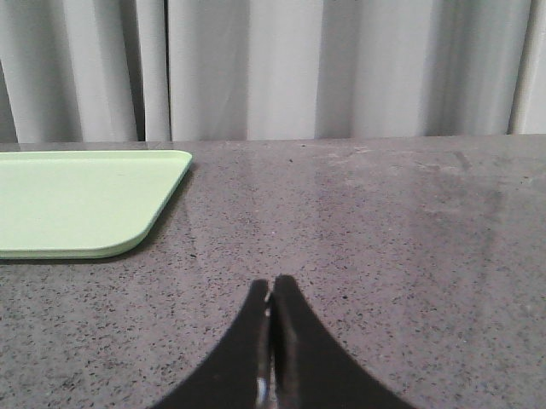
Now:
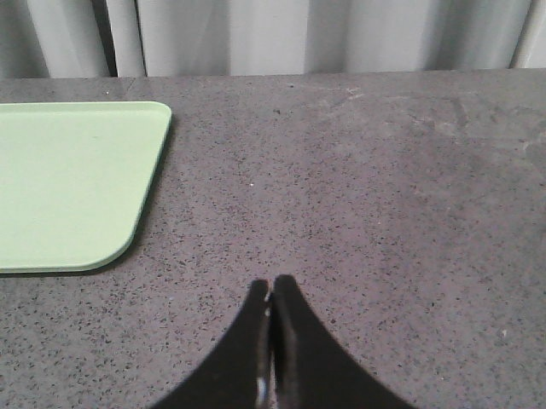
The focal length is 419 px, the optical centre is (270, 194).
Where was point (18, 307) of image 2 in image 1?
[26, 285]
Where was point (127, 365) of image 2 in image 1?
[129, 328]
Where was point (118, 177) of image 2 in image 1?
[137, 199]
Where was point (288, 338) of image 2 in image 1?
on the gripper
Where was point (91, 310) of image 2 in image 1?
[98, 287]
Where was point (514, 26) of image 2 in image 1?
[506, 96]
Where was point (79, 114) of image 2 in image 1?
[107, 161]
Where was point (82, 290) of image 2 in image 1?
[91, 273]
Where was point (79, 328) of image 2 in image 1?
[85, 300]
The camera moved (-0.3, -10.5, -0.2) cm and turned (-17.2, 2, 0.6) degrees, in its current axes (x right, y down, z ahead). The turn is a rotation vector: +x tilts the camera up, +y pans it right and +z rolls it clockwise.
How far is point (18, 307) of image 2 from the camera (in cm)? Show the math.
Match in image 1: (26, 285)
Lens distortion: small
Without the rotation = (26, 285) rotated by (17.2, -2, -0.6) degrees = (12, 161)
Shift in y = 161 − 307 = -146 px
Pixels from centre = 161 − 194 = -33 px
Depth = (focal length × move down − pixels from centre × move ahead) ÷ shift = (419 × (-10.5) − (-33) × (-0.2)) ÷ (-146) = (-4399.5 − 6.6) ÷ (-146) = -4406.1 ÷ (-146) = 30.2 cm
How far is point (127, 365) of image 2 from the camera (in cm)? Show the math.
Match in image 1: (129, 328)
Lens distortion: small
Without the rotation = (129, 328) rotated by (17.2, -2, -0.6) degrees = (120, 200)
Shift in y = 200 − 365 = -165 px
Pixels from centre = 200 − 194 = 6 px
Depth = (focal length × move down − pixels from centre × move ahead) ÷ shift = (419 × (-10.5) − 6 × (-0.2)) ÷ (-165) = (-4399.5 − (-1.2)) ÷ (-165) = -4398.3 ÷ (-165) = 26.7 cm
